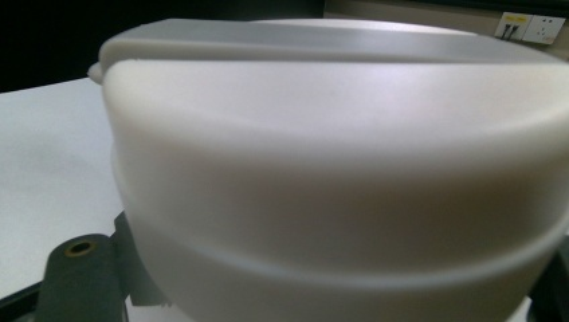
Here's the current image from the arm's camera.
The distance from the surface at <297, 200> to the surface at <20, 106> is 14.2 in.
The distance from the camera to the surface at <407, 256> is 2.3 in.
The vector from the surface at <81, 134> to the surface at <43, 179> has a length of 2.5 in.
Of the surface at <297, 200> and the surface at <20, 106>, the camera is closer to the surface at <297, 200>.
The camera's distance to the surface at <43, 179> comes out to 7.8 in.
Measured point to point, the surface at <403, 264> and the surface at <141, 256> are 2.4 in apart.
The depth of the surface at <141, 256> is 2.8 in.
